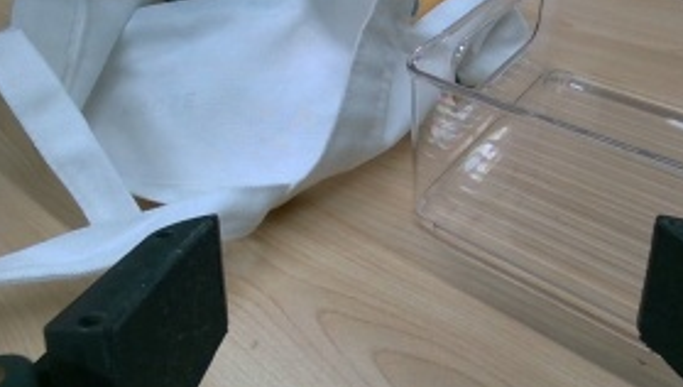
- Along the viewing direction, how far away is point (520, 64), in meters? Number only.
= 0.283
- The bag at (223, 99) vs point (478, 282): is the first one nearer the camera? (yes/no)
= no
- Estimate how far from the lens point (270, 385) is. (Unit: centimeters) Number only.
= 18.9
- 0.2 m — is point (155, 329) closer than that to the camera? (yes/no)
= yes
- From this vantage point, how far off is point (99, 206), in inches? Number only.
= 9.3
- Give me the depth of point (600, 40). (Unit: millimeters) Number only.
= 342
